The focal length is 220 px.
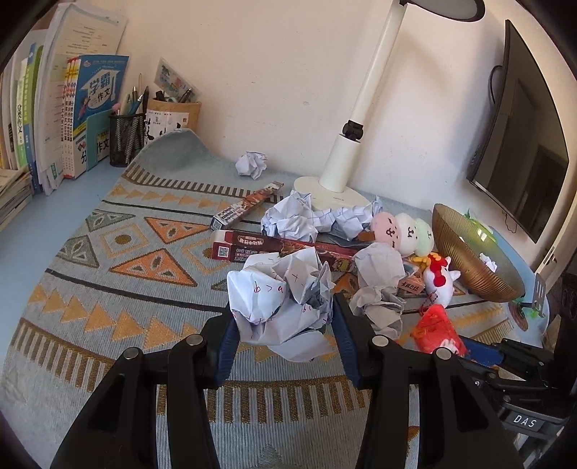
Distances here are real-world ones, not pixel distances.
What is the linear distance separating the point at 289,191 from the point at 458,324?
1.099 ft

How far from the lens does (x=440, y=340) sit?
123 millimetres

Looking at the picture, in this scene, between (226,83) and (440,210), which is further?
(440,210)

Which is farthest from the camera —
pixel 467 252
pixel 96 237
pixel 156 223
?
pixel 467 252

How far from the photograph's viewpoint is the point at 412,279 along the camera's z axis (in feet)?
0.769

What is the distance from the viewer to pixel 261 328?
94mm

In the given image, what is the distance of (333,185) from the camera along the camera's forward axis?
38.1cm

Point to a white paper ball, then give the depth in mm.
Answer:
[281, 299], 94 mm

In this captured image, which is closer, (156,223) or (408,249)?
(156,223)

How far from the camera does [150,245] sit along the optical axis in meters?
0.191

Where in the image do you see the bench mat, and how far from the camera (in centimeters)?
(108, 289), 13.8 centimeters

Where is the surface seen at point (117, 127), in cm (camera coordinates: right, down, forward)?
(-28.8, -19.4, 26.0)

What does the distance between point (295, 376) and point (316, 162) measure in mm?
391

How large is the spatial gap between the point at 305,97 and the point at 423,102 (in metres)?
0.272

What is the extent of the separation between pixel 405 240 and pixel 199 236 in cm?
23.7

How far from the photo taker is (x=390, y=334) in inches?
5.76

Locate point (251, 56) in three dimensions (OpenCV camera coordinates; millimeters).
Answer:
(-62, -326, 287)

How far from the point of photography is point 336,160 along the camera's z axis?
35.7cm

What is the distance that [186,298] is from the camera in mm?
161
